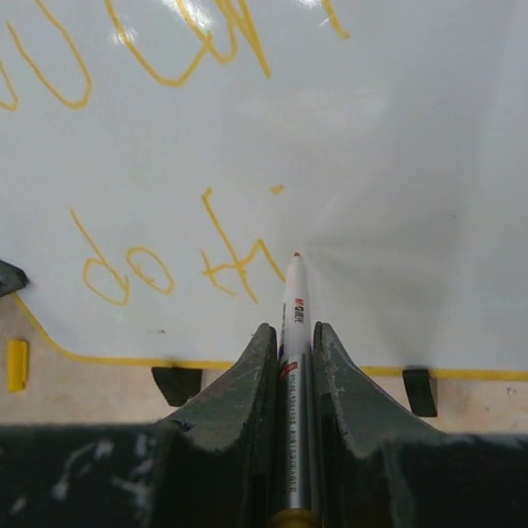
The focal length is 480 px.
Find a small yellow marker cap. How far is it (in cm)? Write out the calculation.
Location: (15, 343)
Endpoints: (17, 340), (17, 391)
Size in pixels = 391 - 340 = 51 px
Physical size ≈ 4.0 cm
Depth = focal length × physical size / size in pixels = 480 × 4.0 / 51 = 37.6 cm
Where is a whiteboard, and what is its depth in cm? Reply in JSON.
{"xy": [158, 142], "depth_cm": 20.6}
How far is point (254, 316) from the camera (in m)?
0.253
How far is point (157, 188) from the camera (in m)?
0.222
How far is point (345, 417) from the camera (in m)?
0.078
